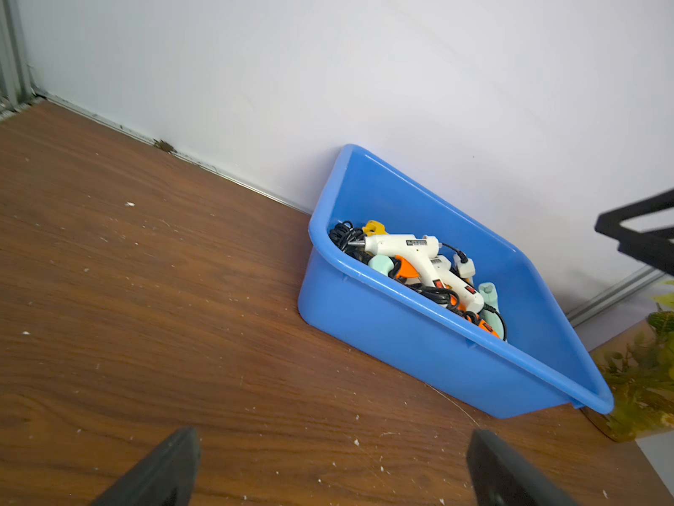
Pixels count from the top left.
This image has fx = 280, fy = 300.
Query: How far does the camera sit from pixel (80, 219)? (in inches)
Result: 11.7 in.
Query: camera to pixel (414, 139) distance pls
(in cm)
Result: 47.8 cm.
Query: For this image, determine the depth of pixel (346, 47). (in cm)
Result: 40.3 cm.
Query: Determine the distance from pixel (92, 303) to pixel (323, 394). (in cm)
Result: 23.5 cm.
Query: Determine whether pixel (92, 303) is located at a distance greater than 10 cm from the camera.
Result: Yes.
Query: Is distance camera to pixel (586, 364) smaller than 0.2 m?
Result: No.
